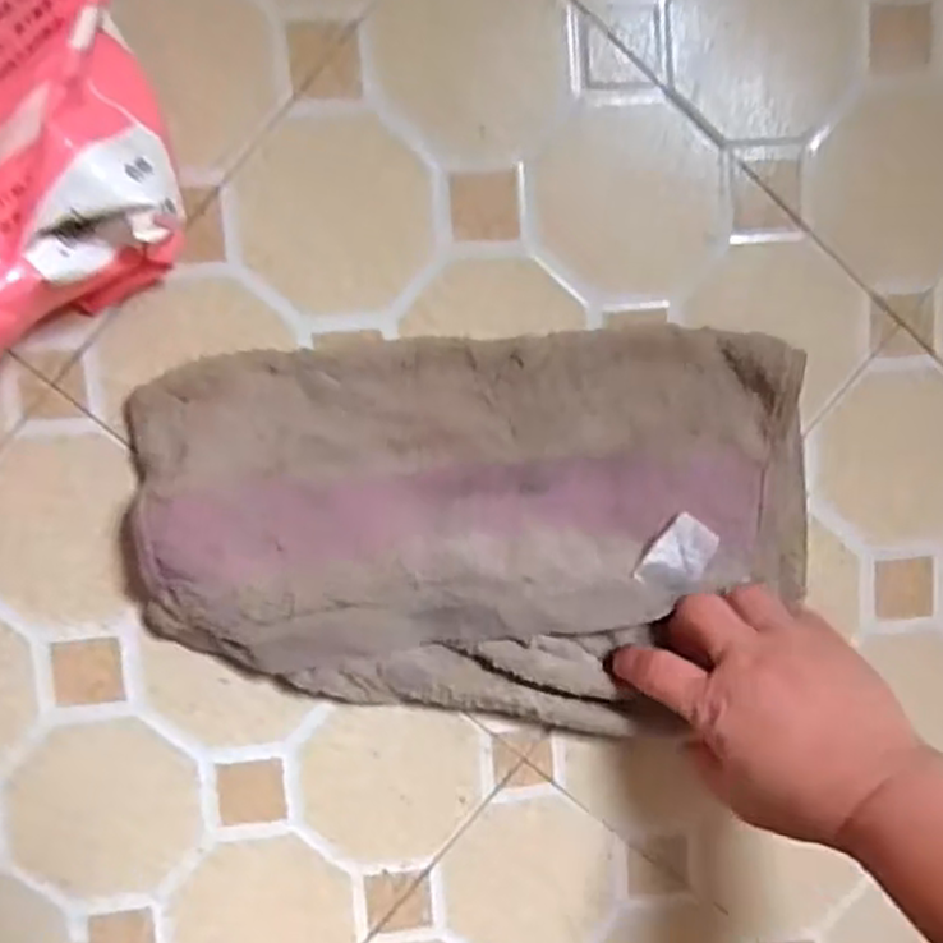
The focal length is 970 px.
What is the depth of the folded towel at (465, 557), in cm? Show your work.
Edges: (128, 532), (807, 532)
True size ≈ 32.5 cm
Apparent size = 807 − 128 = 679 px
Depth = focal length × true size ÷ apparent size = 970 × 32.5 ÷ 679 = 46.4 cm
